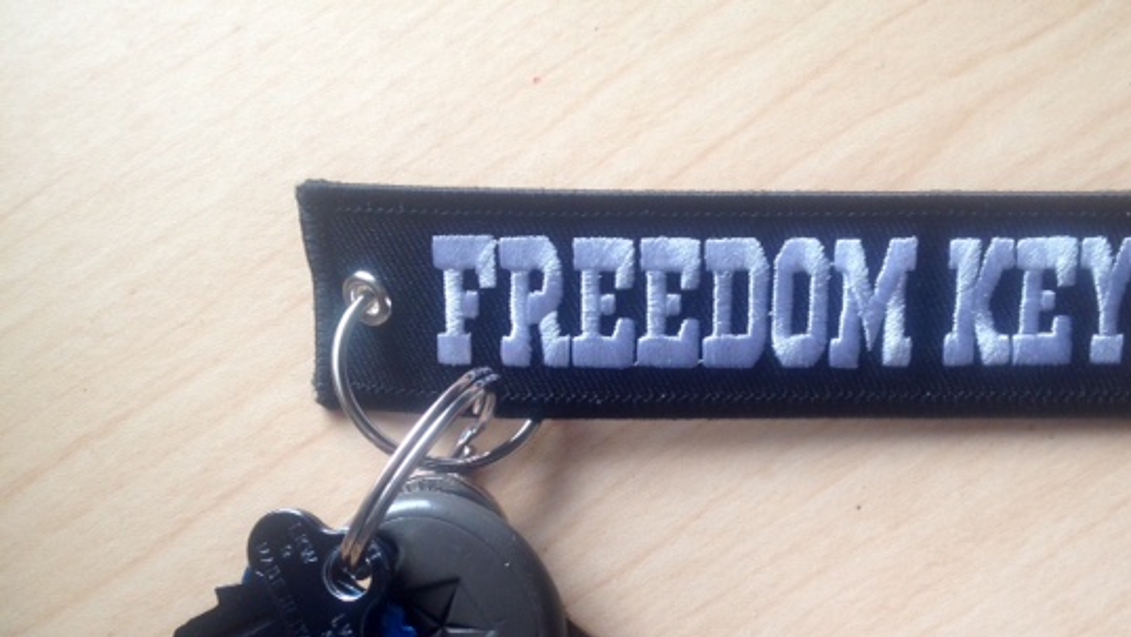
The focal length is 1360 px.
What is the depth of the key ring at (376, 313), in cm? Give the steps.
Edge pixels: (343, 281), (525, 444)
Physical span ≈ 3.4 cm
Apparent span = √((525 − 343)² + (444 − 281)²) = 244 px
Depth = focal length × physical span / apparent span = 1360 × 3.4 / 244 = 19.0 cm
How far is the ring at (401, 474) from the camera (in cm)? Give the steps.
Edge pixels: (480, 368), (339, 559)
Physical span ≈ 3.2 cm
Apparent span = √((480 − 339)² + (559 − 368)²) = 237 px
Depth = focal length × physical span / apparent span = 1360 × 3.2 / 237 = 18.4 cm
